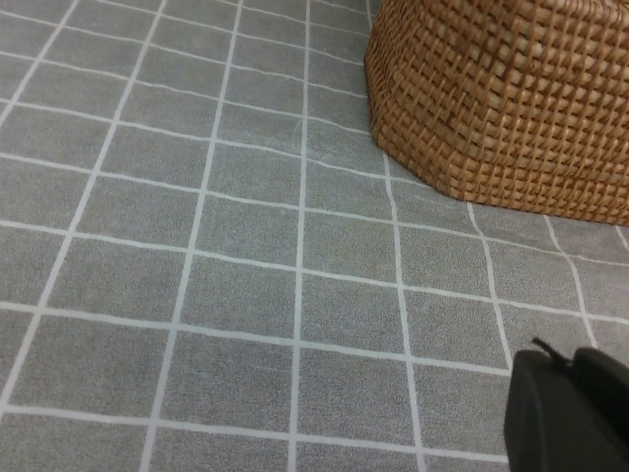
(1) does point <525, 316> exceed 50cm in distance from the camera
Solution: No
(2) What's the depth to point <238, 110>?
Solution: 33.5cm
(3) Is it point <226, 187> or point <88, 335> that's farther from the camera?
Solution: Point <226, 187>
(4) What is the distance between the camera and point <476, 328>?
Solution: 26.5cm
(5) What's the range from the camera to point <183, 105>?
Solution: 32.4cm
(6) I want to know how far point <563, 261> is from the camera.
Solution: 31.6cm
